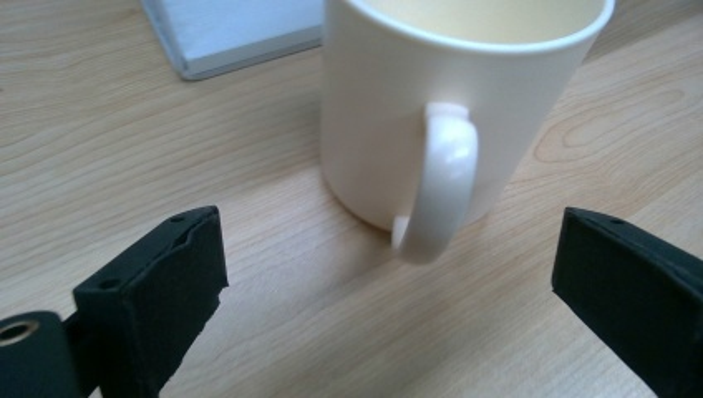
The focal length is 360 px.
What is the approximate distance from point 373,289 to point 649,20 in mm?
302

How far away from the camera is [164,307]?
6.8cm

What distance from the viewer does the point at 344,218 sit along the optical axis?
160 mm

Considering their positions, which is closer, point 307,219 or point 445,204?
point 445,204

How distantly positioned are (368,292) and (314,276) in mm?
23

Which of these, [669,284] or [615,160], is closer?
[669,284]

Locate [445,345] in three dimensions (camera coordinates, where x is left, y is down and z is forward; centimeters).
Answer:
(-3.5, 5.4, 13.3)

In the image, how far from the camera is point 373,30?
93 mm

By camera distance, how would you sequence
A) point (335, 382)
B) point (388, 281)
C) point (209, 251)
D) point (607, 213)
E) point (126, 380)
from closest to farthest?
1. point (126, 380)
2. point (209, 251)
3. point (335, 382)
4. point (388, 281)
5. point (607, 213)

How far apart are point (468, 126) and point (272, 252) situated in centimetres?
9.4

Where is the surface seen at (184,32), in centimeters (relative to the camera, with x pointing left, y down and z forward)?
(9.5, -9.5, 20.4)

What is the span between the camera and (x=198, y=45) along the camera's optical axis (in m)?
0.20

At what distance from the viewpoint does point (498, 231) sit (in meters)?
0.16

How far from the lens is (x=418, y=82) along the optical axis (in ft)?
0.32

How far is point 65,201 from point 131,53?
0.11 meters

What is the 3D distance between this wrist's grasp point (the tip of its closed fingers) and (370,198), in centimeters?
2.9

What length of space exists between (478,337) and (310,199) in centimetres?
8.9

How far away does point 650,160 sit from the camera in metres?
0.19

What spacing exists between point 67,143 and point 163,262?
15.3cm

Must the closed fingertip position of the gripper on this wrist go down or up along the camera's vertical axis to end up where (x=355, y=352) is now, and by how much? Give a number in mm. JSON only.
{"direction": "down", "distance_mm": 48}

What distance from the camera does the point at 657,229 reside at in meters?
0.17

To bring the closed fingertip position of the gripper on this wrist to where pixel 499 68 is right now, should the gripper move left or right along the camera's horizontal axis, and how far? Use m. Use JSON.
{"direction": "right", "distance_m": 0.028}

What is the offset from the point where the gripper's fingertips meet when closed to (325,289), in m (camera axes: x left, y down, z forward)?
(0.020, 0.028, 0.028)

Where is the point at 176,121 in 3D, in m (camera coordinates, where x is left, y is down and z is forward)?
(0.091, -0.040, 0.186)

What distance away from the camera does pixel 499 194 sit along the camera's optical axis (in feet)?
0.52

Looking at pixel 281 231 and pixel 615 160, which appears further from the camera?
pixel 615 160

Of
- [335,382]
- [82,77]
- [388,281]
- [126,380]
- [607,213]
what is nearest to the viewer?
[126,380]
